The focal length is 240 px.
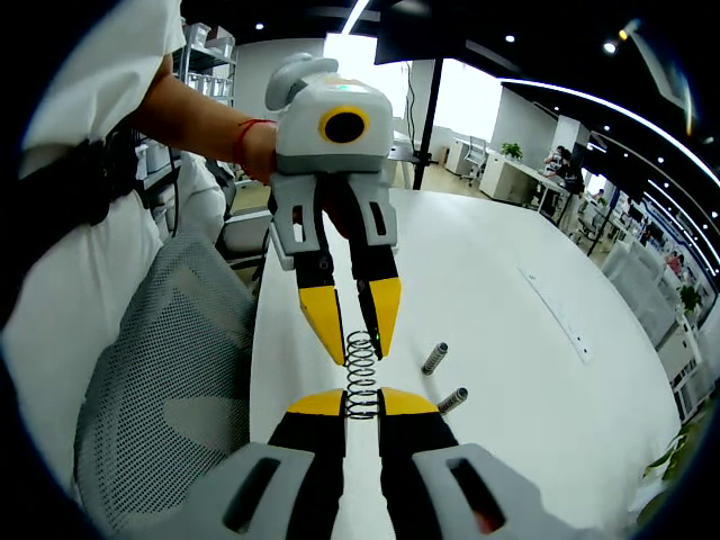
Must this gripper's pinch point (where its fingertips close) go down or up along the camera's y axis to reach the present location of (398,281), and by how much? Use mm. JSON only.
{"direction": "up", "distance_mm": 60}

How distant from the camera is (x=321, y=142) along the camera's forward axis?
123mm

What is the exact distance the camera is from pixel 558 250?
0.65 metres

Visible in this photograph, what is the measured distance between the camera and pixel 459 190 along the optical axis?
3352 millimetres

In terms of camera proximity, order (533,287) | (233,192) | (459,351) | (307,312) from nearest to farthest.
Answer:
1. (307,312)
2. (459,351)
3. (533,287)
4. (233,192)

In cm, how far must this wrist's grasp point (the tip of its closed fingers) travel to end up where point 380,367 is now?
16.6

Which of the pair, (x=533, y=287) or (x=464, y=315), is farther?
(x=533, y=287)

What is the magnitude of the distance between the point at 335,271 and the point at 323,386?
208mm

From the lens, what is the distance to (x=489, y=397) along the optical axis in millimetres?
257

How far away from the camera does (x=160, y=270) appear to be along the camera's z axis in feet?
0.62

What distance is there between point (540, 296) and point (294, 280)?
521 mm

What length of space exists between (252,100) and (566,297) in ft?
15.63

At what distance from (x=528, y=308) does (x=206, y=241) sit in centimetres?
56.6

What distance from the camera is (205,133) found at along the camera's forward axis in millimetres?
174

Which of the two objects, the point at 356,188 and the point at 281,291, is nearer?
the point at 356,188

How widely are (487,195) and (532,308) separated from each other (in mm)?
3738

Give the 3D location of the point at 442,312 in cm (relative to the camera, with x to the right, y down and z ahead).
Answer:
(12.8, 5.3, 36.8)

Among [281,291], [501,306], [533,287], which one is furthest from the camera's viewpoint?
[533,287]

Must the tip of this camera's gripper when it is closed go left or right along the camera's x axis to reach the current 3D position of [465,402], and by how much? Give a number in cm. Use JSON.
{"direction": "right", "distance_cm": 12.4}

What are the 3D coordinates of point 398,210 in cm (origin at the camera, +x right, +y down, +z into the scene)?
(9.7, -19.0, 63.6)

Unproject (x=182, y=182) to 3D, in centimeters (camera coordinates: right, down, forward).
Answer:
(-69.6, -37.2, 66.2)

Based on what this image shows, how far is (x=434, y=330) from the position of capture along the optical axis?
1.110 ft

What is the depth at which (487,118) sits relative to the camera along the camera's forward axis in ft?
12.37

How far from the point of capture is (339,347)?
5.14 inches

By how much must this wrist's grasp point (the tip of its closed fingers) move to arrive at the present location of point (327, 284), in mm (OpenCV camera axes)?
(-25, -59, 10)

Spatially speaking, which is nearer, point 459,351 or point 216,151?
point 216,151

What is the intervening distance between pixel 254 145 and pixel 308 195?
0.09 meters
